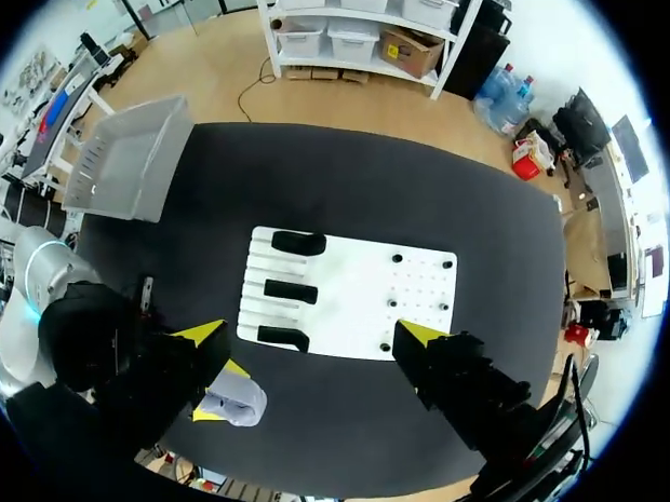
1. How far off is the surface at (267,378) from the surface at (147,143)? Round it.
52 cm.
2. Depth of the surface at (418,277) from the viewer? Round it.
30 cm.
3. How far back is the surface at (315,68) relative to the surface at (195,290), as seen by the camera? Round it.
94 cm.
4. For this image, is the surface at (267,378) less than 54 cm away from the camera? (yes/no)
Yes.
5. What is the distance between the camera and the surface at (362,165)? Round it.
33 cm.
